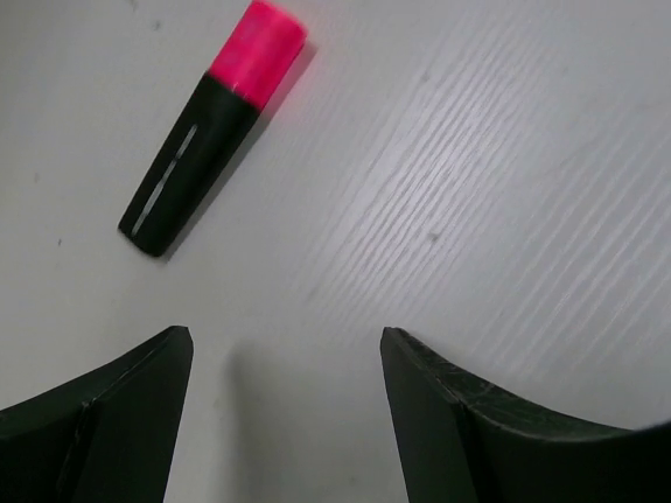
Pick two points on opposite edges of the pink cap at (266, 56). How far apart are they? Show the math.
True size ≈ 2.5 cm
Edges: (231, 34), (287, 69)
Size in pixels = √((287 − 231)² + (69 − 34)²) = 66 px
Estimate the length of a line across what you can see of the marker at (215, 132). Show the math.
True size ≈ 2.4 cm
Edges: (183, 112), (237, 146)
Size in pixels = √((237 − 183)² + (146 − 112)²) = 64 px
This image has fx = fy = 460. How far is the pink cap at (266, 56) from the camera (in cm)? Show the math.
Depth = focal length × true size / size in pixels = 460 × 2.5 / 66 = 17.4 cm
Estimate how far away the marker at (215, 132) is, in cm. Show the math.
Depth = focal length × true size / size in pixels = 460 × 2.4 / 64 = 17.2 cm
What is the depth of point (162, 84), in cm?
19.7
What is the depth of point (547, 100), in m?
0.143
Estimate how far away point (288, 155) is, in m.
0.173
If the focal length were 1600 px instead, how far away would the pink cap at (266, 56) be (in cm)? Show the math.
Depth = focal length × true size / size in pixels = 1600 × 2.5 / 66 = 60.6 cm
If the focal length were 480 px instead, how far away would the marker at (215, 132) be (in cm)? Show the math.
Depth = focal length × true size / size in pixels = 480 × 2.4 / 64 = 18.0 cm
